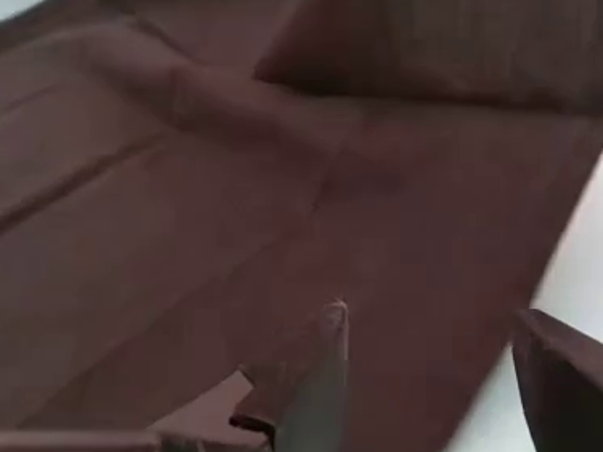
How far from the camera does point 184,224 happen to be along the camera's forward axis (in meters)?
0.26

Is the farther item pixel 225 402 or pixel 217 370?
pixel 217 370

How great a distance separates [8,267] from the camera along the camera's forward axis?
0.864ft

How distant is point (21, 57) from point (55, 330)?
0.25 meters

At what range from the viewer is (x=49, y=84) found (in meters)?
0.37

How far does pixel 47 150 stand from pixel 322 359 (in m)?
0.29

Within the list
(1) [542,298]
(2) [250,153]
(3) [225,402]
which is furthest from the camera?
(2) [250,153]

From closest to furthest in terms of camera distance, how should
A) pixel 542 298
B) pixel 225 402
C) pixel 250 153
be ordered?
pixel 225 402, pixel 542 298, pixel 250 153

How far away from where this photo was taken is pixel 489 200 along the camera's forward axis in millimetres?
223

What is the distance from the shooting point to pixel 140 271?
0.808 feet

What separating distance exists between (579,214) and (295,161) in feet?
0.46

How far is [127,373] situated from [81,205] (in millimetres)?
112

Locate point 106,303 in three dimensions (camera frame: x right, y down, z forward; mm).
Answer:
(-82, 33, 237)

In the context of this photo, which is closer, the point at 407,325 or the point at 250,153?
the point at 407,325

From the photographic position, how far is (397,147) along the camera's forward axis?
0.26 metres

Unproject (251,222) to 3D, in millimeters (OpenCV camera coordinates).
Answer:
(-22, -1, 254)

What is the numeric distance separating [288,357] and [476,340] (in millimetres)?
125

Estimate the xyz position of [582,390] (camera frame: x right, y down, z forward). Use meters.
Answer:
(0.040, 0.023, 0.069)

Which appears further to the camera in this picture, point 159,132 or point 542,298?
point 159,132

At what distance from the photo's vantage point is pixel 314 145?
27.2cm

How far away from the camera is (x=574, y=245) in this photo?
203 mm

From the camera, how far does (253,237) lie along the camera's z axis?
0.815 feet
